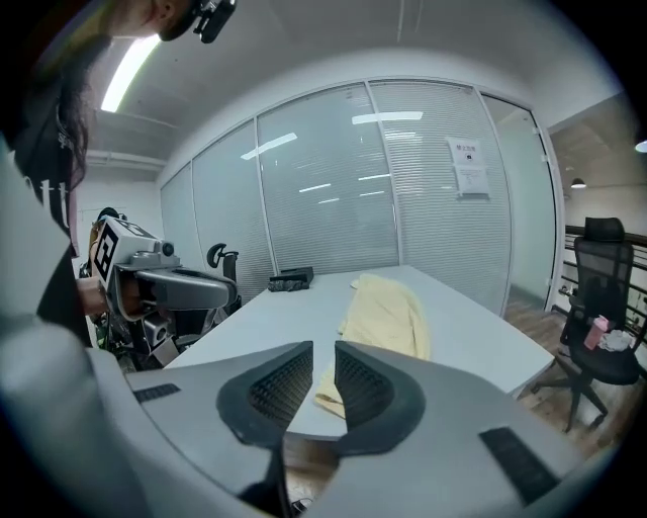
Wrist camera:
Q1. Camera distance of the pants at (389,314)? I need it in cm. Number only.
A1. 45.9

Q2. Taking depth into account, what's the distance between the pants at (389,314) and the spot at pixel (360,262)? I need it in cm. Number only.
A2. 74.0

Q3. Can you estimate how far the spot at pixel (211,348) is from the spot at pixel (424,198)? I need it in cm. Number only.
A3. 145.4

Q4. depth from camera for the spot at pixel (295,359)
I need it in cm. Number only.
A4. 8.7

